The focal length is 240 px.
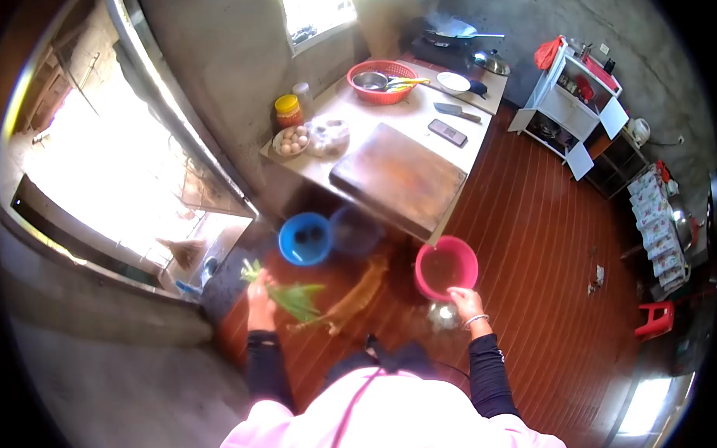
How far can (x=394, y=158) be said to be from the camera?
2.618 ft

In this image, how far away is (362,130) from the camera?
3.021ft

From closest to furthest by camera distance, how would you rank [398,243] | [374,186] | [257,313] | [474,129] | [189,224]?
[257,313], [374,186], [474,129], [398,243], [189,224]

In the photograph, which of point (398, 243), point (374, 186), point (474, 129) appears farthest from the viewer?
point (398, 243)

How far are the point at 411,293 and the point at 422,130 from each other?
2.857 feet

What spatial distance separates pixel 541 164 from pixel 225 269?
109.43 inches

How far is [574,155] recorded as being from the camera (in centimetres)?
148.3

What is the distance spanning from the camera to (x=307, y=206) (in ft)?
4.751

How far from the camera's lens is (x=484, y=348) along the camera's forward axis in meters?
0.374

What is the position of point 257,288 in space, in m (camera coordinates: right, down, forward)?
(-0.218, 0.139, 0.466)

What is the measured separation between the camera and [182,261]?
5.539 feet

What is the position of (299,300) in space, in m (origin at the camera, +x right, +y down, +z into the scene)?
(-0.129, 0.165, 0.486)

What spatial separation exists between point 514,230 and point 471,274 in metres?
0.725

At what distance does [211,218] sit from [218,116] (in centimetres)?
154.6

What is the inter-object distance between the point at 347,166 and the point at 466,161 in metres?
0.462

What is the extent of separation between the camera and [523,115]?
1538 millimetres

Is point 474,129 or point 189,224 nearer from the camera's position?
point 474,129

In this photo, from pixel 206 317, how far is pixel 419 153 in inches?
60.88

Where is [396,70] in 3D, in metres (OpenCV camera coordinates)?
(0.196, -0.807, 1.050)

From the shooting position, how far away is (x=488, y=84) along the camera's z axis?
3.363ft

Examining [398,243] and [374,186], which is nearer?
[374,186]

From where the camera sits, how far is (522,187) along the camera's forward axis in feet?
5.309
